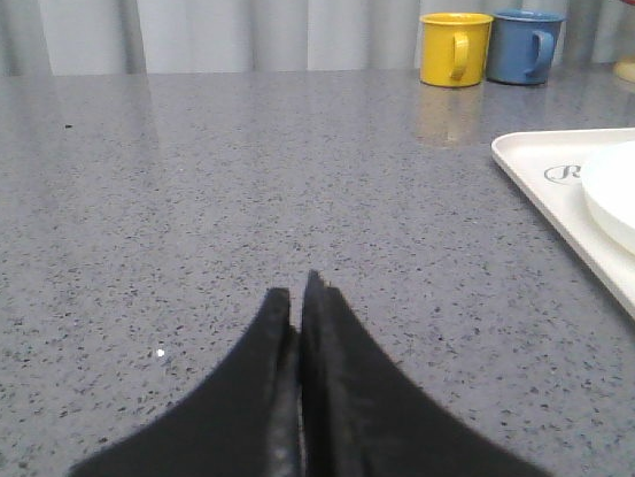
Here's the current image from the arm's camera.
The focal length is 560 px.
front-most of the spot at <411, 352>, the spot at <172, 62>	spot at <411, 352>
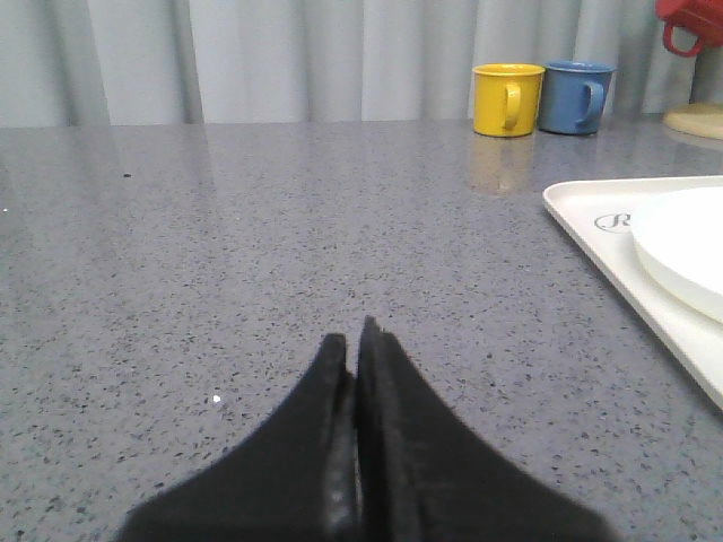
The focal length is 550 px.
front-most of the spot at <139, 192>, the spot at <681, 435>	spot at <681, 435>
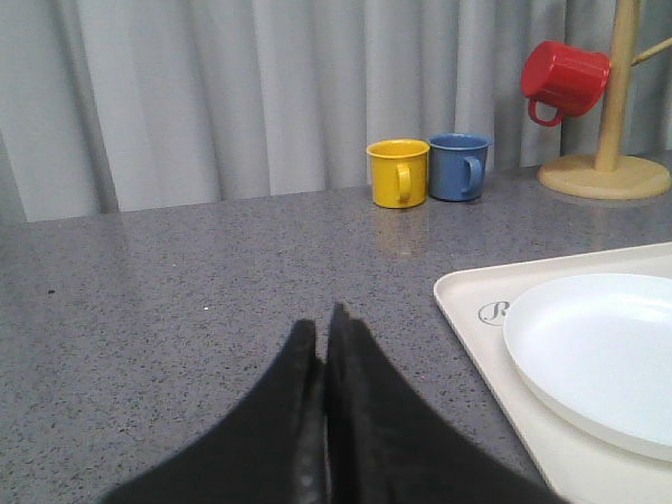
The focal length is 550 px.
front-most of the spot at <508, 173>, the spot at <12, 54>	spot at <12, 54>
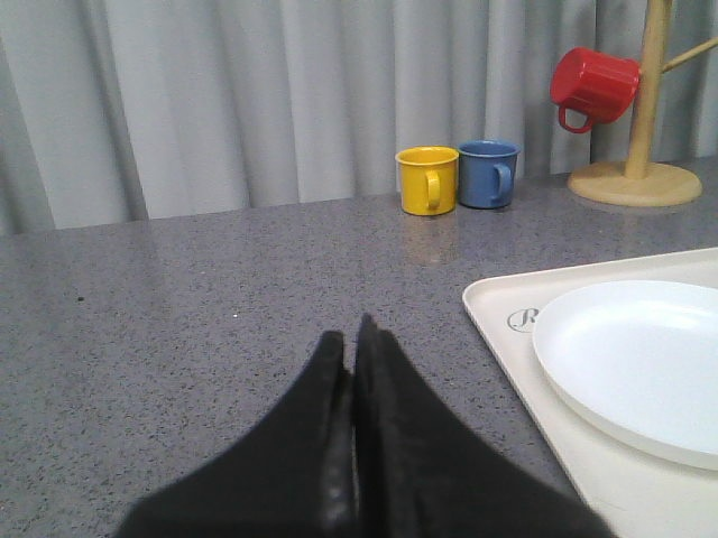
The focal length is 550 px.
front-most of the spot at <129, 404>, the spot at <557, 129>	spot at <129, 404>
